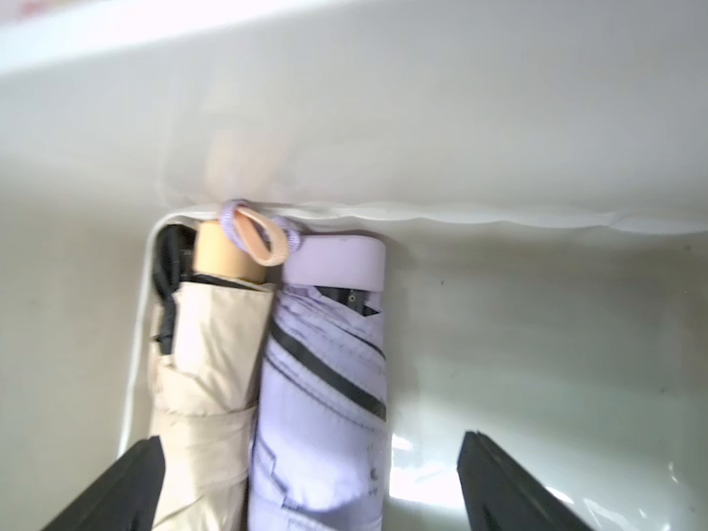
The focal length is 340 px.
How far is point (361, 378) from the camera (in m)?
0.149
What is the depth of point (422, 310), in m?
0.178
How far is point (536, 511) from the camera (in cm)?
6.5
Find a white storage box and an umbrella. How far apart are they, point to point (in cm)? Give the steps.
White storage box: at (541, 256), depth ~ 16.3 cm
Umbrella: at (317, 492), depth ~ 14.3 cm
Offset in the image plane ~ 14.4 cm
Depth offset = 16.3 - 14.3 = 2.0 cm
Straight-line distance = sqrt(offset in the image plane**2 + depth offset**2) = sqrt(14.4**2 + 2.0**2) = 14.5 cm
